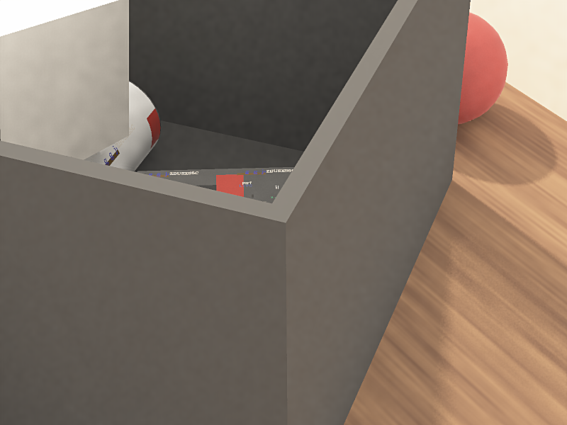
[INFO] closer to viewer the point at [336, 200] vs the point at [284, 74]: the point at [336, 200]
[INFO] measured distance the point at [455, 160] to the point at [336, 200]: 26.8 cm
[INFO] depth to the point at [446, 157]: 63.3 cm
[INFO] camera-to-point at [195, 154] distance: 68.4 cm
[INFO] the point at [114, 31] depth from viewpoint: 57.3 cm
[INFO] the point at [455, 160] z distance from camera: 68.2 cm
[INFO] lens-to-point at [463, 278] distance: 60.5 cm
